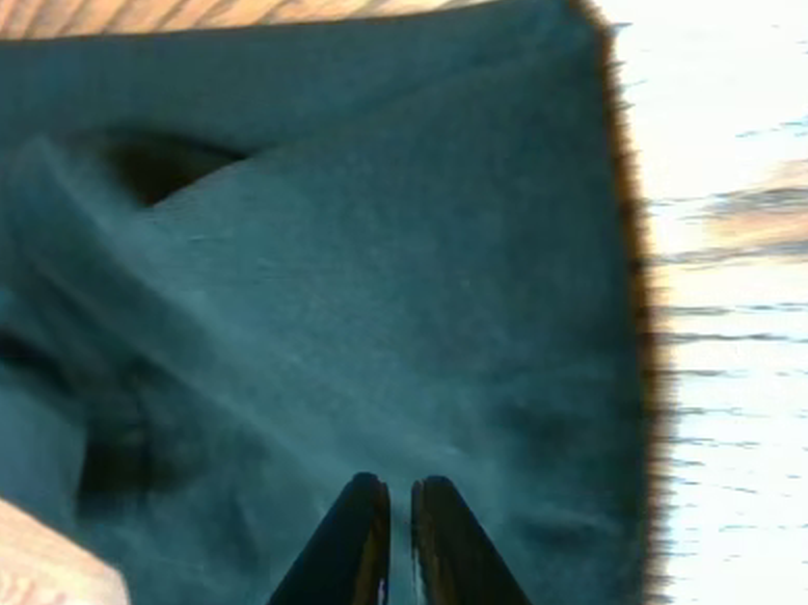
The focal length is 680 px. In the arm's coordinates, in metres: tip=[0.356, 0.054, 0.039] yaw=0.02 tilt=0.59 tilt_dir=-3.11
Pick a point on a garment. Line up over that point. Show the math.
Garment: at (225, 254)
Going straight down, the gripper lands at: (526, 368)
Offset right in the picture ≈ -0.073 m
Offset up in the picture ≈ 0.007 m
Picture right, in the arm's axes = (cos(yaw), sin(yaw)) = (cos(0.02), sin(0.02)) = (1.000, 0.020)
Picture up, in the arm's axes = (-sin(yaw), cos(yaw)) = (-0.020, 1.000)
Move = offset right · picture right + offset up · picture up = -0.073 · (1.000, 0.020) + 0.007 · (-0.020, 1.000) = (-0.073, 0.006) m
Goal = tip + move = (0.356, 0.054) + (-0.073, 0.006) = (0.283, 0.060) m
Length of the move = √((-0.073)² + 0.006²) = 0.073 m
Lined up before moving (within 0.02 m)? 0.073 ≥ 0.02, so no
